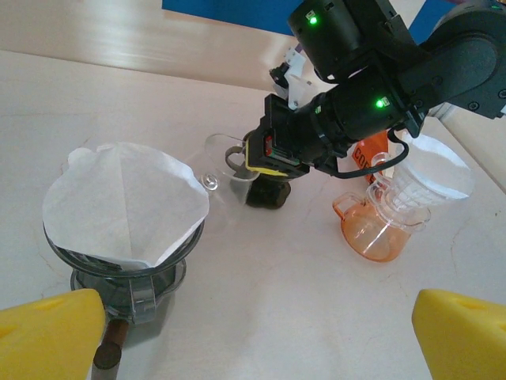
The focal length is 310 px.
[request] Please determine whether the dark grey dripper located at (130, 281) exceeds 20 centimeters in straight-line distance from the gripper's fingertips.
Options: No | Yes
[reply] No
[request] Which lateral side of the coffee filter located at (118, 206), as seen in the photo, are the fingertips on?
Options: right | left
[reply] right
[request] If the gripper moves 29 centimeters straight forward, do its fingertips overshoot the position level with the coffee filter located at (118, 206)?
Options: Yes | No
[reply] Yes
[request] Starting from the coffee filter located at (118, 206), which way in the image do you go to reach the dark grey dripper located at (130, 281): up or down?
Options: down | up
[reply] down
